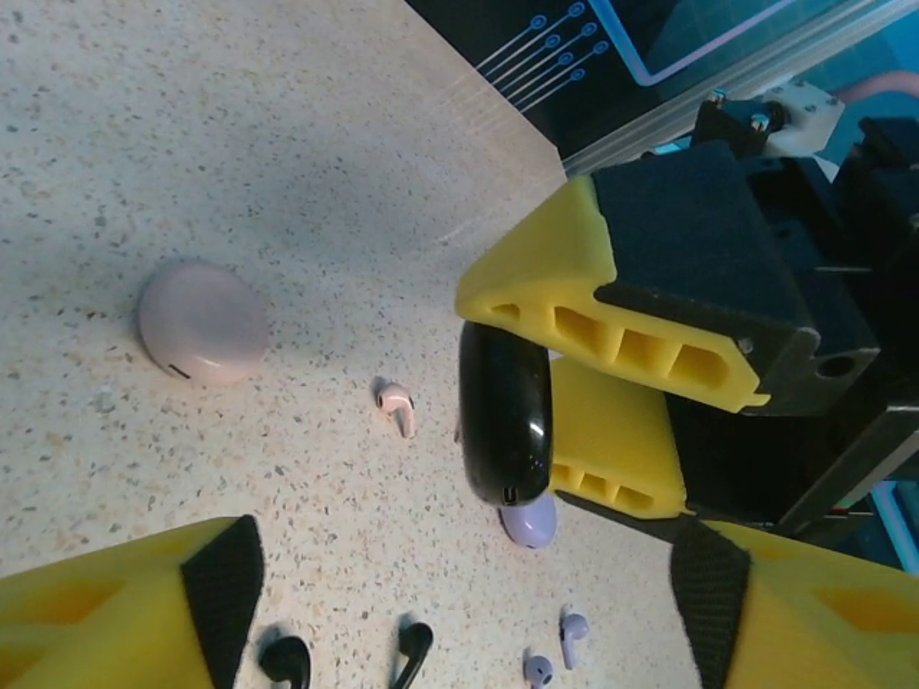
Operator: what side of the lilac case at (527, 521) is the gripper on, horizontally speaking, in this image?
Robot: left
Operator: Comparing the round black charging case at (503, 416) with the pale pink earbud, which one lies closer to the fingertips of the gripper?
Robot: the round black charging case
Operator: Imagine the robot picked up the lilac case at (527, 521) and placed it at the round black charging case at (503, 416). Would it have moved the object closer to the camera or farther from the camera?
Robot: closer
Operator: What should the robot do to move the closed pale pink case at (203, 320) to where the pale pink earbud at (398, 409) is? Give the distances along the camera's left/right, up/down and forward/back. No need to be exact.
Robot: 6 cm to the right, 4 cm down, 10 cm forward
Operator: Within the camera frame, is the lilac case at (527, 521) situated up or down from the round black charging case at (503, 416)?
Robot: down
